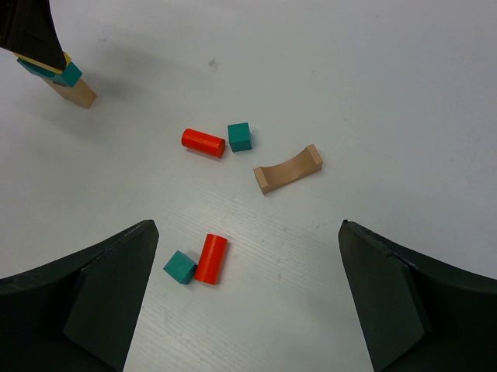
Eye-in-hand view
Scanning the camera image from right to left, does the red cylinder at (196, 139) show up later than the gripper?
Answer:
yes
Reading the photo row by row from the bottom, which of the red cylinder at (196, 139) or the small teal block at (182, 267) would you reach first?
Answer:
the small teal block
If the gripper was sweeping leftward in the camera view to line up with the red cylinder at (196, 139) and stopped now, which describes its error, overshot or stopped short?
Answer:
stopped short
